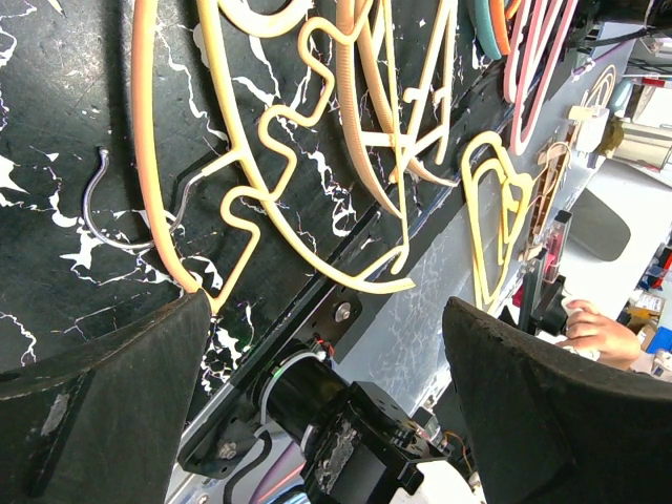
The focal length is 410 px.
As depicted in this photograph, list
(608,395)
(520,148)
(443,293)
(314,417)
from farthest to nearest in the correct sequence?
1. (443,293)
2. (520,148)
3. (314,417)
4. (608,395)

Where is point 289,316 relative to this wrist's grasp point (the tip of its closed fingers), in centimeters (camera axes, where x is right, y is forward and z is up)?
(-3.0, 19.2, -3.2)

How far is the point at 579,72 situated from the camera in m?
0.58

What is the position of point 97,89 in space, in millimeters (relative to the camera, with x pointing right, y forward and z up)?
(-96, 169, 68)

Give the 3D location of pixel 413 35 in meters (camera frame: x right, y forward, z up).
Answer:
(0.062, 0.297, 0.160)

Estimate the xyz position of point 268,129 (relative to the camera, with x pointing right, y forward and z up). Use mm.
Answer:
(-35, 240, 73)

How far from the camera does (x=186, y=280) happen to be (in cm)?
22.6

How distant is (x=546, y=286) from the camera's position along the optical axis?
3.425ft

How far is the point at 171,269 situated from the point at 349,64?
0.15m

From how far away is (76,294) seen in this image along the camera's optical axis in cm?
19.9

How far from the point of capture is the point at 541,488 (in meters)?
0.08

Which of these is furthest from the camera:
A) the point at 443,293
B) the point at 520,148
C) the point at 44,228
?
the point at 443,293

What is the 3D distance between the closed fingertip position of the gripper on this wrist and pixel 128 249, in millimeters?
118

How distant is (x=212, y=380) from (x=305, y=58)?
0.23 m

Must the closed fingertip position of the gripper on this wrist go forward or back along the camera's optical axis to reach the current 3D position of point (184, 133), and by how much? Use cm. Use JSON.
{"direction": "forward", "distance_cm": 5.5}

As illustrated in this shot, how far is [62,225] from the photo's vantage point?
181 mm

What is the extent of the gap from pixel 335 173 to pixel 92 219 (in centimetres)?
16.5

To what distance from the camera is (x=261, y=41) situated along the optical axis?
0.21m

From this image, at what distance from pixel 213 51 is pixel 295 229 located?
134mm

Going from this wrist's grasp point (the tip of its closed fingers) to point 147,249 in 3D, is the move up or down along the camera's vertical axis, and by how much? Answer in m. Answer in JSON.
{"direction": "up", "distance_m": 0.022}

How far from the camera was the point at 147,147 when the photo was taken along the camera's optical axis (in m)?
0.18

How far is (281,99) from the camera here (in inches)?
9.38

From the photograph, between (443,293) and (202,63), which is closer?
(202,63)

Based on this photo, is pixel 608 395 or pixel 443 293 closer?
pixel 608 395

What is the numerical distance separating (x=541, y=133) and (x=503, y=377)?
58.8 cm

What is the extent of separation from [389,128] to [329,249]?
104 mm

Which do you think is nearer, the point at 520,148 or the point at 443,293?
the point at 520,148
